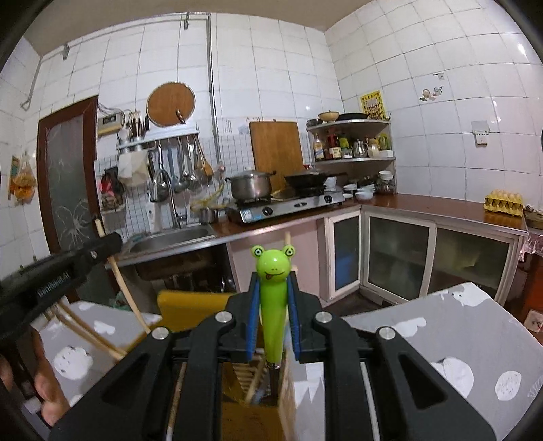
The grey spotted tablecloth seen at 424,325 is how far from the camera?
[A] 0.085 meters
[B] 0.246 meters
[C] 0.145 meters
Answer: [B]
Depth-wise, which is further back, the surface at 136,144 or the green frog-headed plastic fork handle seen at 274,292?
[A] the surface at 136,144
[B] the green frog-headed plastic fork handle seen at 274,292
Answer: [A]
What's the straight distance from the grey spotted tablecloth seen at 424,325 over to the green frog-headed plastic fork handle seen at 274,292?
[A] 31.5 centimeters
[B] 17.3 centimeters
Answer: [A]
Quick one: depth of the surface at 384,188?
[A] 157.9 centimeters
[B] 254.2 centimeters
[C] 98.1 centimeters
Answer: [A]
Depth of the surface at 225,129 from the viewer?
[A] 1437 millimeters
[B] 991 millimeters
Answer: [A]
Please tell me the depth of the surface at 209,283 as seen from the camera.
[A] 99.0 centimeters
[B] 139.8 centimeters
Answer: [B]
